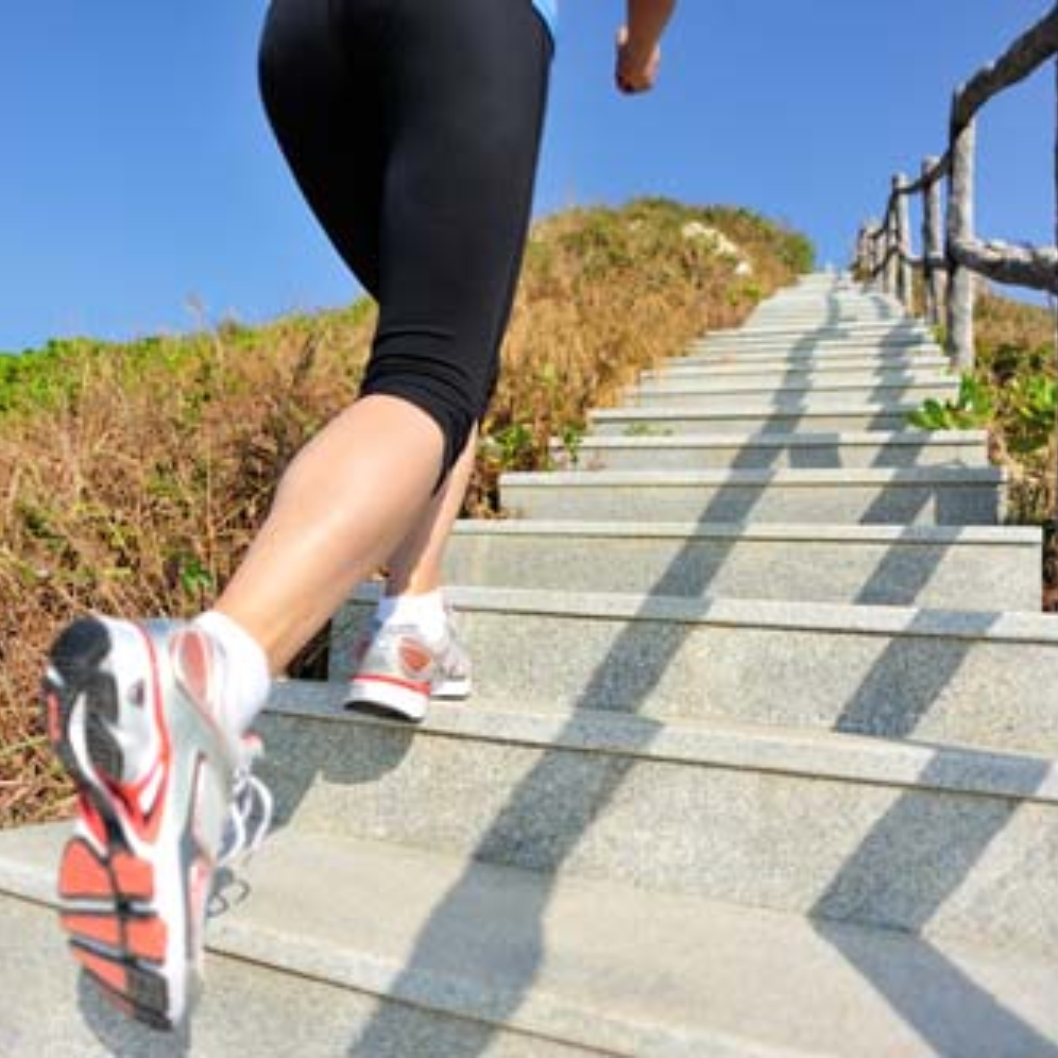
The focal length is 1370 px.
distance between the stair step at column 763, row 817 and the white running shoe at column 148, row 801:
0.71 meters
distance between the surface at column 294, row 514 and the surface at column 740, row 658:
0.79 meters
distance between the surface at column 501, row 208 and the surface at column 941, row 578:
1.07 meters
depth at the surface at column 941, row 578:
1.95 meters
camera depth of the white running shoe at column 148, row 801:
0.93 meters
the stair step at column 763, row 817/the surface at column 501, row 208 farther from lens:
the stair step at column 763, row 817
